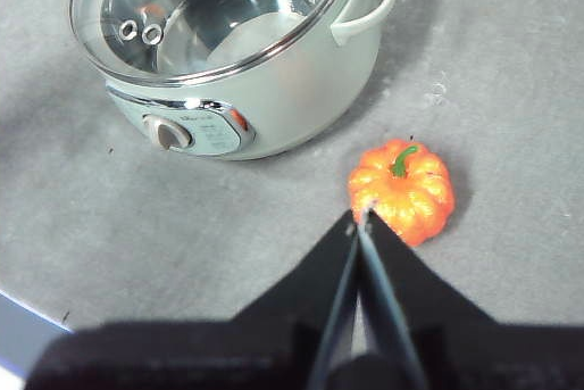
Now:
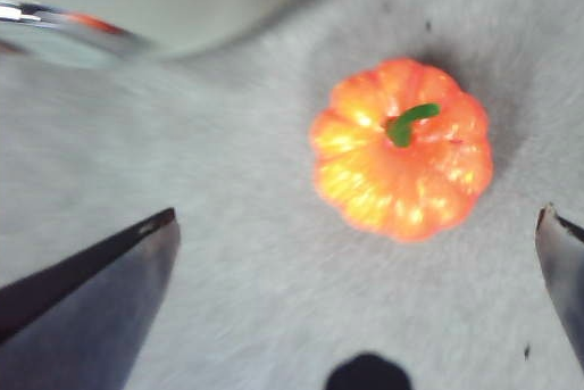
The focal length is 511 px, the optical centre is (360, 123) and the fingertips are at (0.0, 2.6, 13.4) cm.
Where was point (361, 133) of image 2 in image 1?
[377, 173]
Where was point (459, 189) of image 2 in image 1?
[434, 198]
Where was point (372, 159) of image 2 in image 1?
[383, 185]
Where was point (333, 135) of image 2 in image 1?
[361, 176]
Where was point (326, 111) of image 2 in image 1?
[357, 167]
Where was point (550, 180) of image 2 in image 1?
[491, 215]
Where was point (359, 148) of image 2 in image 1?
[376, 180]
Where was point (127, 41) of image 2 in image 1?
[250, 134]
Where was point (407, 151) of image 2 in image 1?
[403, 179]
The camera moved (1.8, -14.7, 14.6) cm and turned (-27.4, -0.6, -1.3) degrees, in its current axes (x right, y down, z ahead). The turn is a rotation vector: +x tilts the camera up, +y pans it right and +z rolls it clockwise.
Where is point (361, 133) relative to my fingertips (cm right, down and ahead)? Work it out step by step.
Match in image 1: (377, 173)
Lens distortion: small
Without the rotation = (377, 173) rotated by (27.4, 0.6, 1.3) degrees = (386, -81)
Shift in y = -81 - 133 = -214 px
Pixels from centre = -81 - 123 = -204 px
Depth = (focal length · move down - pixels from centre · move ahead) / shift = (511 · (-14.7) - (-204) · 14.6) / (-214) = (-7511.7 - (-2978.4)) / (-214) = -4533.3 / (-214) = 21.2 cm
Right of the camera = (x - centre x) · depth / focal length = (361 - 360) · 21.2 / 511 = 0.0 cm
Down from the camera = (y - centre y) · depth / focal length = (133 - 123) · 21.2 / 511 = 0.4 cm
Offset = (right, down, depth) - fingertips = (0.0, 0.4, 21.2) - (0.0, 2.6, 13.4) = (0.0, -2.2, 7.8) cm
Would closing now pinch that exact spot? no
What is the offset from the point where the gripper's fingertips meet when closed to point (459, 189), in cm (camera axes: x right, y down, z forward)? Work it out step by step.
Match in image 1: (434, 198)
Lens distortion: small
Without the rotation = (434, 198) rotated by (27.4, 0.6, 1.3) degrees = (444, -52)
Shift in y = -52 - 189 = -241 px
Pixels from centre = -52 - 123 = -175 px
Depth = (focal length · move down - pixels from centre · move ahead) / shift = (511 · (-14.7) - (-175) · 14.6) / (-241) = (-7511.7 - (-2555)) / (-241) = -4956.7 / (-241) = 20.6 cm
Right of the camera = (x - centre x) · depth / focal length = (459 - 360) · 20.6 / 511 = 4.0 cm
Down from the camera = (y - centre y) · depth / focal length = (189 - 123) · 20.6 / 511 = 2.7 cm
Offset = (right, down, depth) - fingertips = (4.0, 2.7, 20.6) - (0.0, 2.6, 13.4) = (4.0, 0.1, 7.2) cm
Would closing now pinch that exact spot? no
